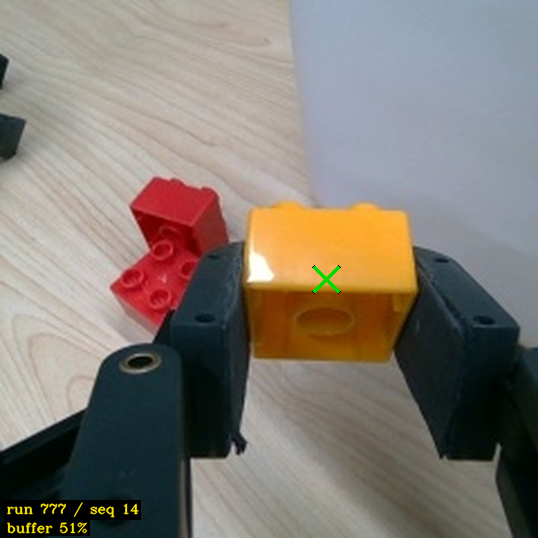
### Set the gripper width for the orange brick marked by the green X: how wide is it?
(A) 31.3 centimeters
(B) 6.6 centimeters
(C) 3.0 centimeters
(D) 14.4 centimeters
C

